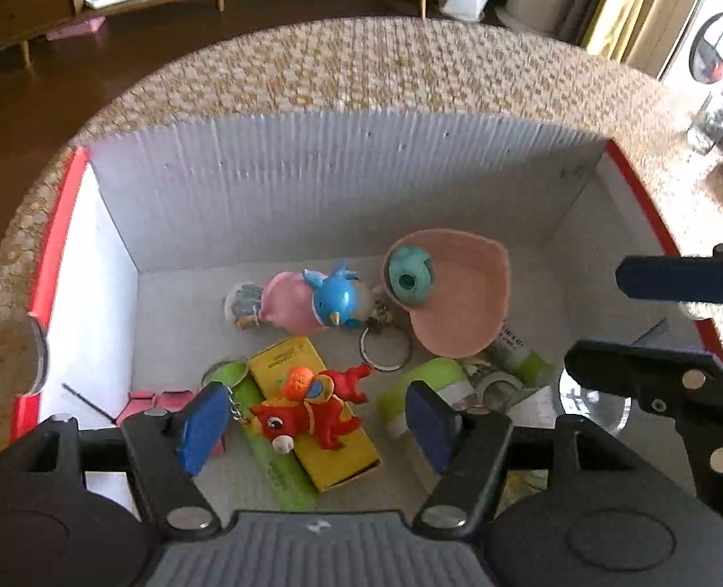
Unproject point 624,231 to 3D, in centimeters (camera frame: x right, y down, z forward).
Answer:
(14.4, -3.2, 20.3)

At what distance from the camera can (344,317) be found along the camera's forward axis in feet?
0.634

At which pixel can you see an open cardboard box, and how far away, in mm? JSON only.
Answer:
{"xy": [322, 179], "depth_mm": 205}

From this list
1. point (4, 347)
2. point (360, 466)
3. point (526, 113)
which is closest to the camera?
point (360, 466)

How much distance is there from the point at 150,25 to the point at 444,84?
1.486 m

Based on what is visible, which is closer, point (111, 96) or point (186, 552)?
point (186, 552)

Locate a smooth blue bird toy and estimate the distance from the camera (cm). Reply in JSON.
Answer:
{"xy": [336, 298], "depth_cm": 19.2}

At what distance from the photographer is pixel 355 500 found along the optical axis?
0.197 m

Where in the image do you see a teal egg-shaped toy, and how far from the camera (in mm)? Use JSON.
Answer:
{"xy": [409, 274], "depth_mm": 218}

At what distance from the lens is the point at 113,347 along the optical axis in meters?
0.185

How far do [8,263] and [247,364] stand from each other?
0.202 meters

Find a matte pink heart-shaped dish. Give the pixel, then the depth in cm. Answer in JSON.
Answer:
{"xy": [461, 300], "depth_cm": 22.2}

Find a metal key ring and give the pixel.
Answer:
(384,349)

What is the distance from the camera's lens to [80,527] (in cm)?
4.7

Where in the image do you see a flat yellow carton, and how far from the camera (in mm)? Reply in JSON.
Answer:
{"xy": [344, 468], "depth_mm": 175}

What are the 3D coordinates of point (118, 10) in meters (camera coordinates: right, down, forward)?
(-0.818, -0.995, 1.089)

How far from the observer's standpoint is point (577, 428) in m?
0.093

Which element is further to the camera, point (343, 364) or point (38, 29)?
point (38, 29)

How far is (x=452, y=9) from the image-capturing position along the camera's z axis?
4.826ft

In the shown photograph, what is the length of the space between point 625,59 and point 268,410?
200.2cm

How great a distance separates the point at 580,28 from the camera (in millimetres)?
1361

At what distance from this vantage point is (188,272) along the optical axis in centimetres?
24.4

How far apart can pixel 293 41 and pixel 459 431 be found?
0.430m
